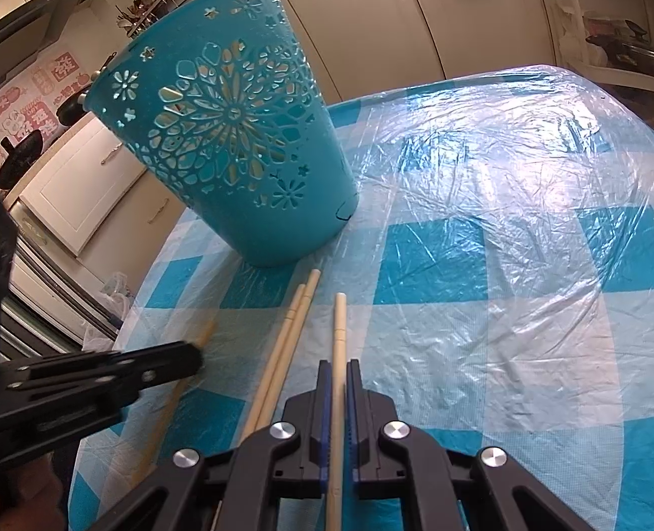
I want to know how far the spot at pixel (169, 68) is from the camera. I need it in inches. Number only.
3.8
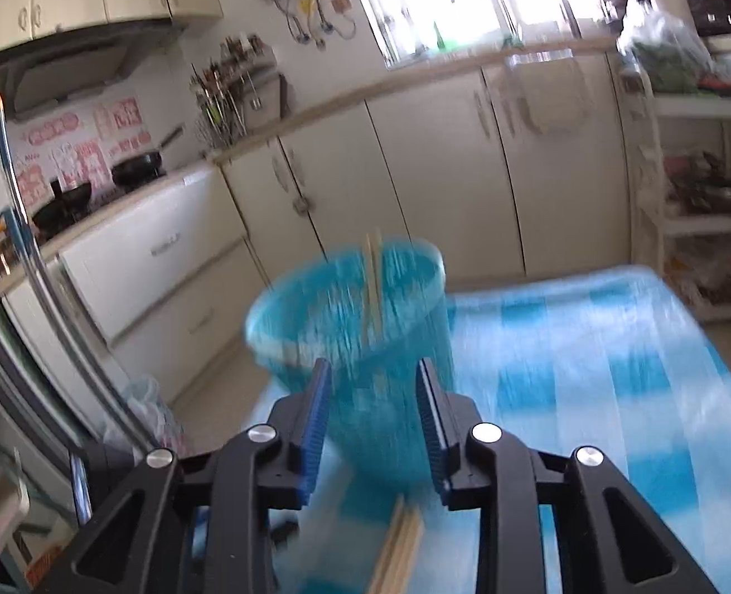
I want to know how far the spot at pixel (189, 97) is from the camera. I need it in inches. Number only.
61.8
